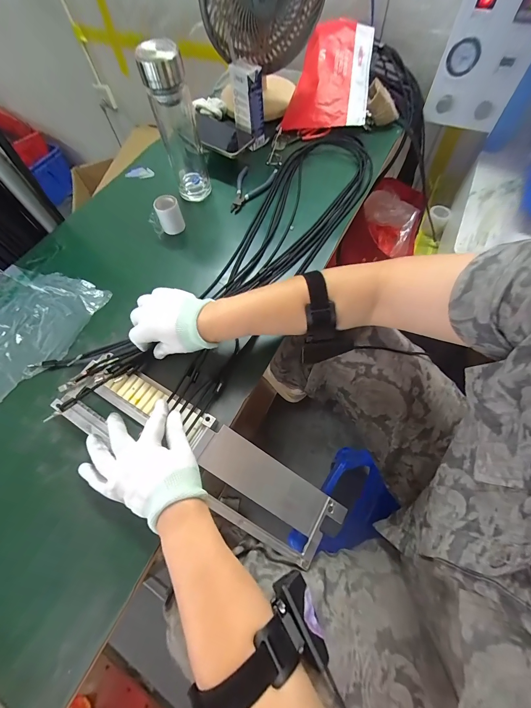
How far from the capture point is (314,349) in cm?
36.7

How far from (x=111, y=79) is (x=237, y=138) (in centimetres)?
120.0

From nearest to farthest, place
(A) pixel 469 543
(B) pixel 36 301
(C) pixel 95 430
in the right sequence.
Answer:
(A) pixel 469 543 < (C) pixel 95 430 < (B) pixel 36 301

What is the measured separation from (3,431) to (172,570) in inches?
11.96

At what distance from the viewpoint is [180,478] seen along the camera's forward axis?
11.57 inches

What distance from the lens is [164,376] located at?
40.4 centimetres

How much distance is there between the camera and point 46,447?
0.37 meters

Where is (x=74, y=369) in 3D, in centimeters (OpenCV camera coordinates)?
(-27.9, 2.3, 41.5)

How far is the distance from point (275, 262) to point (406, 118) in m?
0.49

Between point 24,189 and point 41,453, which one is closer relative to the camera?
point 41,453

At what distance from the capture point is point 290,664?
230mm

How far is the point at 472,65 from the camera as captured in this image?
58.6 centimetres

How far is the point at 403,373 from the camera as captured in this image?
39.6cm

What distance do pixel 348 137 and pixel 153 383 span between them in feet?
2.10

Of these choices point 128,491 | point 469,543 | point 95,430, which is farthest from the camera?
point 95,430

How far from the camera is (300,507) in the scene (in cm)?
36.8

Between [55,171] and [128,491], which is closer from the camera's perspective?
[128,491]

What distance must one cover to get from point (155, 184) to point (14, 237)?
0.29m

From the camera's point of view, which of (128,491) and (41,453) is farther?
(41,453)

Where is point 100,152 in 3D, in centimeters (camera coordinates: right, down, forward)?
(-93.6, -114.3, 161.8)

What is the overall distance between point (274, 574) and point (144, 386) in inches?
11.06

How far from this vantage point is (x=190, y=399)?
384mm

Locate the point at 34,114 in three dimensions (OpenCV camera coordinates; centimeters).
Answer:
(-126.0, -130.9, 155.4)
